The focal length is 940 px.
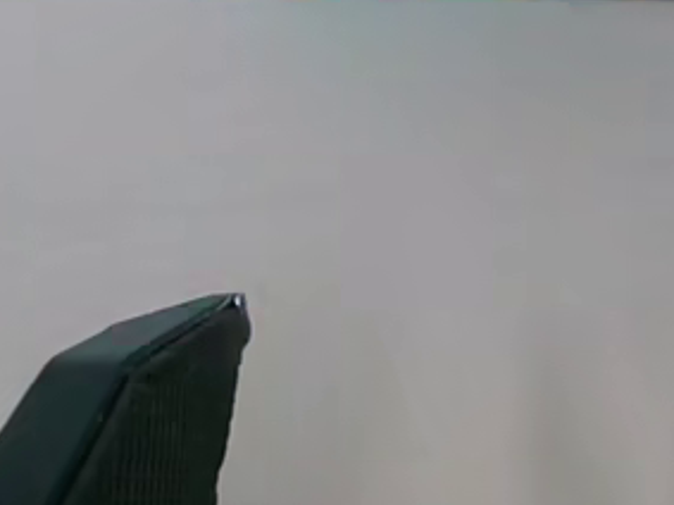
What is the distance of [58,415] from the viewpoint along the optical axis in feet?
0.239

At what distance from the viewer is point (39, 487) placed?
2.60 inches

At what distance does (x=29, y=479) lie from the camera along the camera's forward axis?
0.067m

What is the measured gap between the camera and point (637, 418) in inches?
7.98

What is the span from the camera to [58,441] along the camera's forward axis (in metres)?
0.070

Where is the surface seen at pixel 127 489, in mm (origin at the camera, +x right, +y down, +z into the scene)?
(-15, 18, 73)

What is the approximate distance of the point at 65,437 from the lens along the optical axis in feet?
0.230

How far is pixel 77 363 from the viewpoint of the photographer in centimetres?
8.0

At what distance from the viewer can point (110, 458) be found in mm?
71

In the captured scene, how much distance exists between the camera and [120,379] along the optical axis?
0.076m
